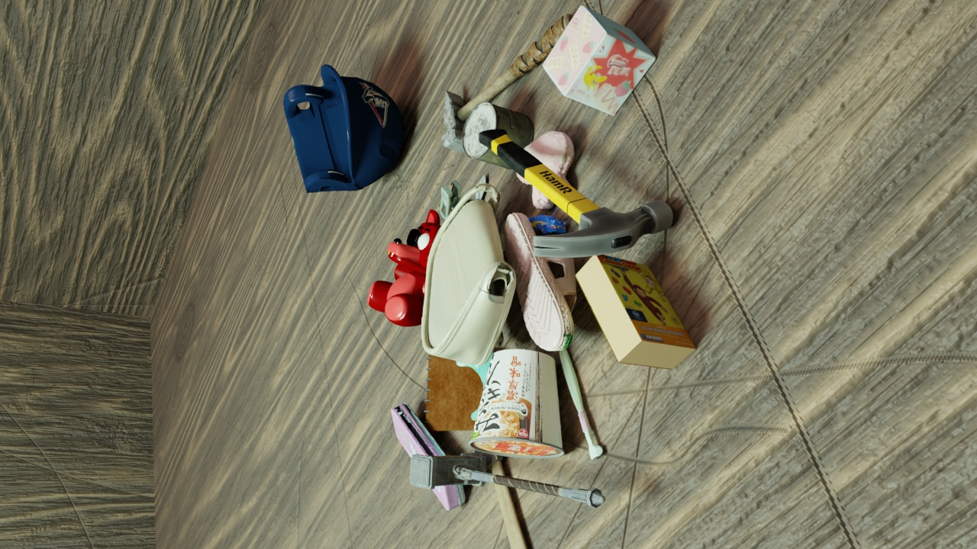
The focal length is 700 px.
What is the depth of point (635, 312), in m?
0.775
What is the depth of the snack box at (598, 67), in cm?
91.0
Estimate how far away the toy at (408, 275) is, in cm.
114.9
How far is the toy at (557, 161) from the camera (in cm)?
99.9
